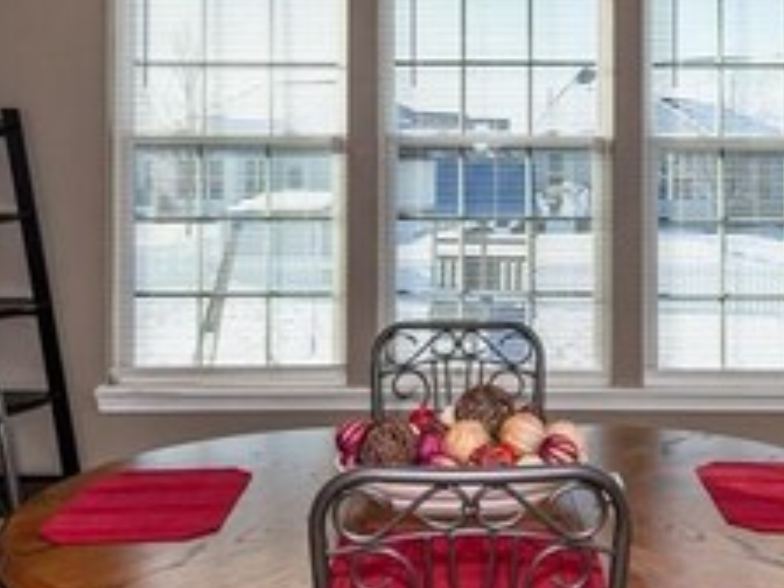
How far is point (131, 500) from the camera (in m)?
2.371
